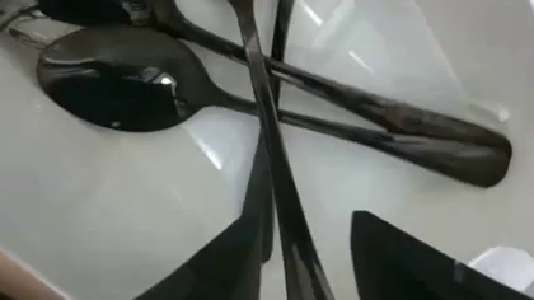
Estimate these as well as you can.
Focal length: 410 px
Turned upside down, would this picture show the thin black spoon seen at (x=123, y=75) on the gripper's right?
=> Yes
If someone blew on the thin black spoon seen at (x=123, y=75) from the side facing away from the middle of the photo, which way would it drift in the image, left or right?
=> Right
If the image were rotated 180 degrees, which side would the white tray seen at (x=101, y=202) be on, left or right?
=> Right
